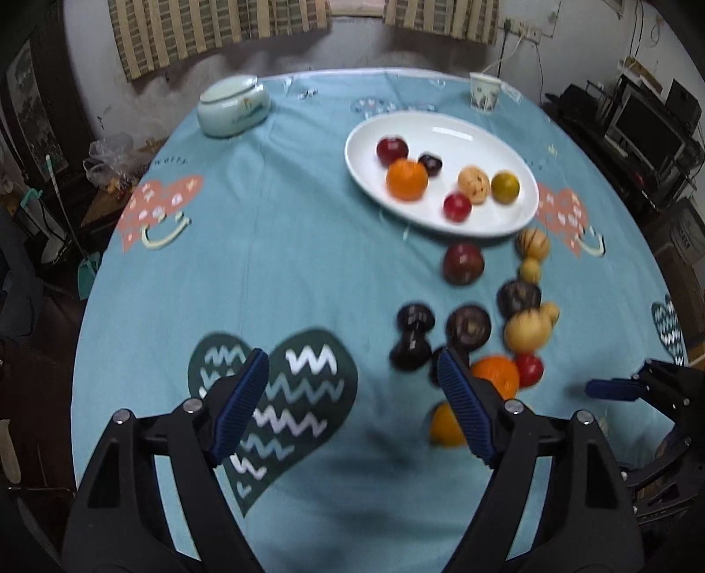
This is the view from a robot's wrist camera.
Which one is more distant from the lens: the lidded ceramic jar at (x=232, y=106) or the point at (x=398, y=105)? The point at (x=398, y=105).
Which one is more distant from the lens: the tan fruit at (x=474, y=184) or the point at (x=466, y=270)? The tan fruit at (x=474, y=184).
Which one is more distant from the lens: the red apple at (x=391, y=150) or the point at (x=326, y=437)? The red apple at (x=391, y=150).
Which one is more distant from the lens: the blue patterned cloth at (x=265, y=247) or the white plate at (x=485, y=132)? The white plate.
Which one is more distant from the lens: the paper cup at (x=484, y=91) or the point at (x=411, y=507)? The paper cup at (x=484, y=91).
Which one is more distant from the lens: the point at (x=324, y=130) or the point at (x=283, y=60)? The point at (x=283, y=60).
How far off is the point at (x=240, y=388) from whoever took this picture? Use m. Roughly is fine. Looks like 0.08 metres.
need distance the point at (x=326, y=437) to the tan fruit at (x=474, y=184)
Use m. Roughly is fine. Just about 0.29 metres.
